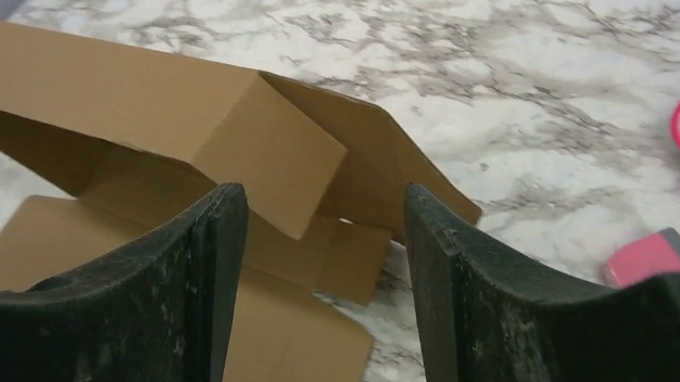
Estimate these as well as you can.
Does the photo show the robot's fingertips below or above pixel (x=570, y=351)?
Above

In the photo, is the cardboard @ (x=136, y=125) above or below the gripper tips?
Above

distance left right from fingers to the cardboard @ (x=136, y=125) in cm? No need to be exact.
Left 9 centimetres

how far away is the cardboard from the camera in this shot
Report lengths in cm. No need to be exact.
Roughly 22 centimetres

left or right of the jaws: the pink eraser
Right

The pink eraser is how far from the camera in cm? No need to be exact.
Roughly 30 centimetres

